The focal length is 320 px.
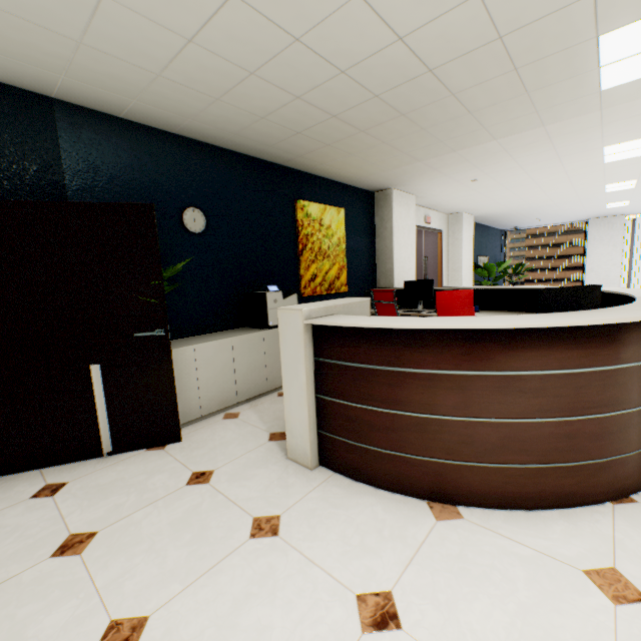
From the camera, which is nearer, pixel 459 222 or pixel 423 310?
pixel 423 310

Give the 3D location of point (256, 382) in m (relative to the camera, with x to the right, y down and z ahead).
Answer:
(-0.76, 0.73, 3.81)

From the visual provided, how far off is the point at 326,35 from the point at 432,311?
13.2 feet

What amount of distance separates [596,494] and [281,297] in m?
3.30

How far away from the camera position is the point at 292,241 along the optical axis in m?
4.81

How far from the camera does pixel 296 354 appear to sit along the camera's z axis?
230 centimetres

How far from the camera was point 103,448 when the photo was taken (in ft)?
8.75

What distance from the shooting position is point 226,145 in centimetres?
380

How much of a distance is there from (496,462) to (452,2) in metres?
2.74

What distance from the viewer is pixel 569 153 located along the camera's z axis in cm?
468

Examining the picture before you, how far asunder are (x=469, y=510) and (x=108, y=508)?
2.26 meters

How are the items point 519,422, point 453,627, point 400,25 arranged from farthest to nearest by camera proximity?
point 400,25 → point 519,422 → point 453,627

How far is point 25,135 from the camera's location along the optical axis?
8.45 ft

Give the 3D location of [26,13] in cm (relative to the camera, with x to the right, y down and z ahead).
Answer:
(-170, -177, 185)

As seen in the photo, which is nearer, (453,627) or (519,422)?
(453,627)

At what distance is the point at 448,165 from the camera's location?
495 cm

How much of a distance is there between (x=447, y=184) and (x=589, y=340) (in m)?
5.15

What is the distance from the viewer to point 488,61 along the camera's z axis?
98.1 inches

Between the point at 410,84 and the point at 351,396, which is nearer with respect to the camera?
the point at 351,396

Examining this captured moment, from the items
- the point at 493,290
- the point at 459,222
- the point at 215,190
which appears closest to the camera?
the point at 215,190

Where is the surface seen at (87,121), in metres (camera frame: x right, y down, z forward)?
(-2.09, -1.78, 2.87)

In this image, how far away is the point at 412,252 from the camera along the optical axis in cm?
687

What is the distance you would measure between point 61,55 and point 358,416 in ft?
10.4
